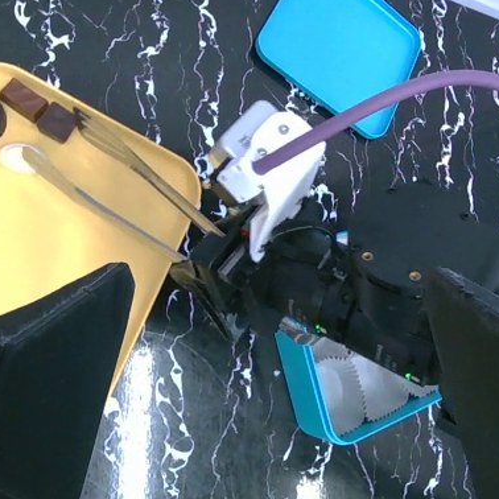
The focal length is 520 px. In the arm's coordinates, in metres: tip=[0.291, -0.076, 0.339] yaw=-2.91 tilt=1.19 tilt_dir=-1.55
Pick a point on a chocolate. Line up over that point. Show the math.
Chocolate: at (16, 95)
Where the gripper would land: (103, 323)
Offset right in the image: about -0.090 m
Offset up in the image: about 0.180 m
Image right, in the arm's axes = (cos(yaw), sin(yaw)) = (cos(-2.91), sin(-2.91)) = (-0.973, -0.230)
Image up, in the arm's axes = (-sin(yaw), cos(yaw)) = (0.230, -0.973)
Move = offset right * image right + offset up * image up = -0.090 * (-0.973, -0.230) + 0.180 * (0.230, -0.973) = (0.129, -0.154) m
New position = tip + move = (0.291, -0.076) + (0.129, -0.154) = (0.420, -0.230) m
Length of the move = sqrt(0.129^2 + (-0.154)^2) = 0.201 m
Lined up to begin with (within 0.02 m)? 0.201 >= 0.02, so no
